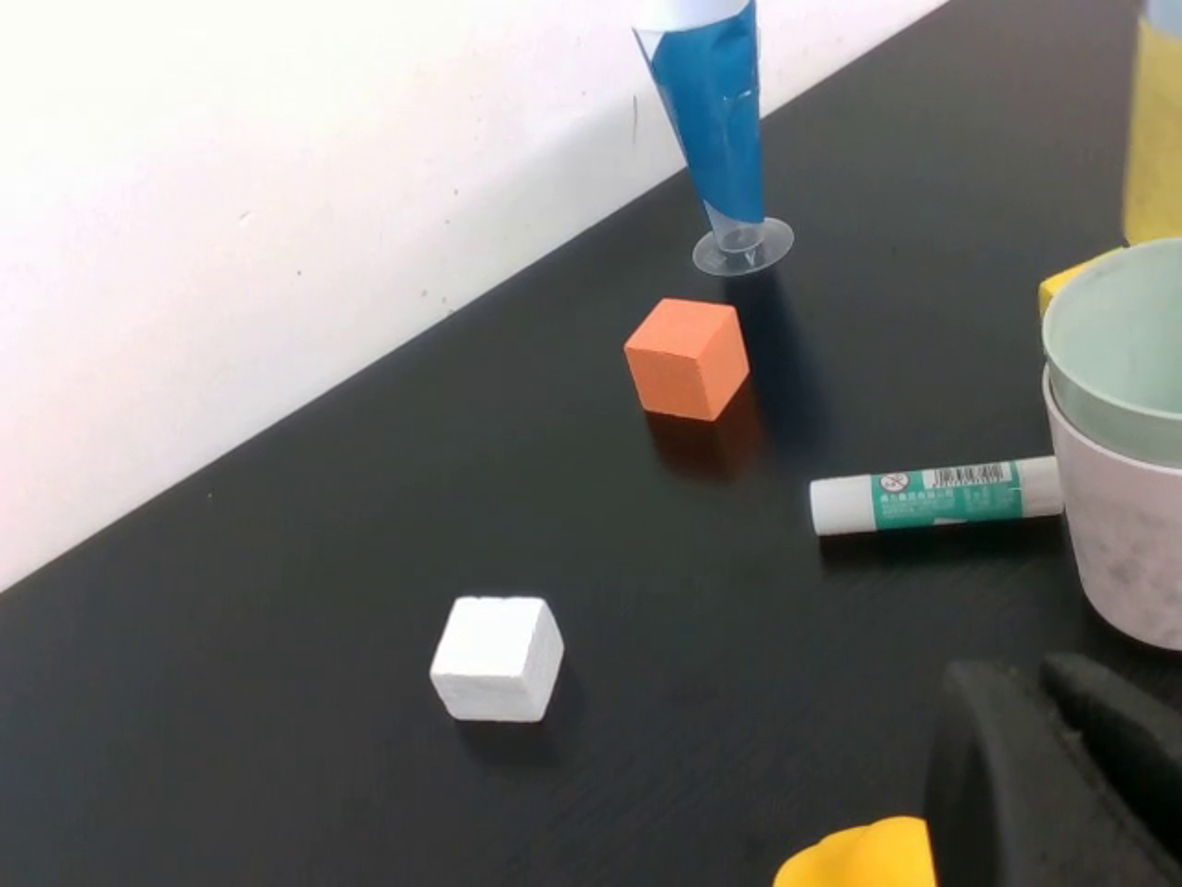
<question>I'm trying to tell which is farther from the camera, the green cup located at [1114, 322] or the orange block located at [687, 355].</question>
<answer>orange block</answer>
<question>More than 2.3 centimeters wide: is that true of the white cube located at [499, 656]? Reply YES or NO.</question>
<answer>YES</answer>
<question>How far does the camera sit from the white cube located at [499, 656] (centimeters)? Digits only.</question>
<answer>38.3</answer>
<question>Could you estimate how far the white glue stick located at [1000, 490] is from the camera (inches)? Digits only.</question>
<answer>15.1</answer>
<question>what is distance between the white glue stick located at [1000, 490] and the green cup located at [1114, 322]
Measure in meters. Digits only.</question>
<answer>0.081</answer>
